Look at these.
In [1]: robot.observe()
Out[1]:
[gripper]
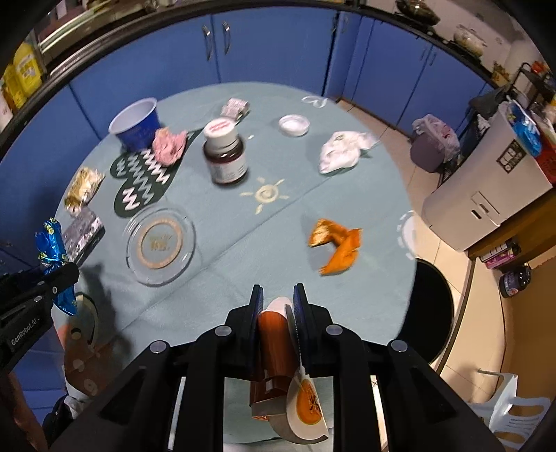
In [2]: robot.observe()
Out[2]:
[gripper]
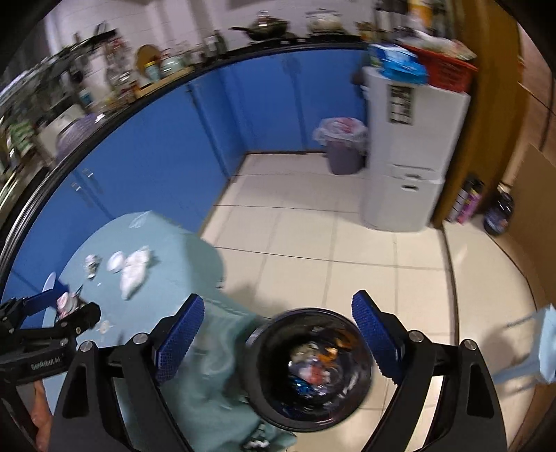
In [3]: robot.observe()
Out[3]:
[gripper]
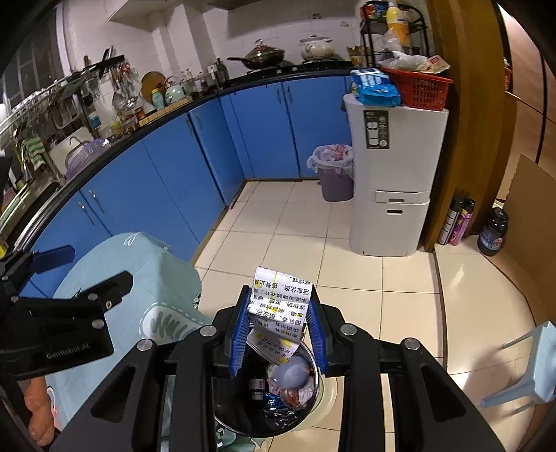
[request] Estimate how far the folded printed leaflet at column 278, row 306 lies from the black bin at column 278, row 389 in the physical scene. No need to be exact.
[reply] About 515 mm, straight-line.
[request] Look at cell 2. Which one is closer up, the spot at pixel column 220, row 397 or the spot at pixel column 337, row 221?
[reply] The spot at pixel column 220, row 397, by the look of it.
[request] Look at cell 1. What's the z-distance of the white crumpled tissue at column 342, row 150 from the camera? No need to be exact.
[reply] It's roughly 238 mm from the lens.
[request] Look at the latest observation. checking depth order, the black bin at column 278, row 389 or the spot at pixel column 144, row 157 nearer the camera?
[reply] The black bin at column 278, row 389, I think.
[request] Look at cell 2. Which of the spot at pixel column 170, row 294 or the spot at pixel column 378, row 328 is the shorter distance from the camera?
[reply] The spot at pixel column 378, row 328 is closest.
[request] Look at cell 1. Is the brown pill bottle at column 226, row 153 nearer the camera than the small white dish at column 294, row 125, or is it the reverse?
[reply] The brown pill bottle, I think.
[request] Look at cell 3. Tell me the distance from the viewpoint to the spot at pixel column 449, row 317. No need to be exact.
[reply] I'd say 617 mm.
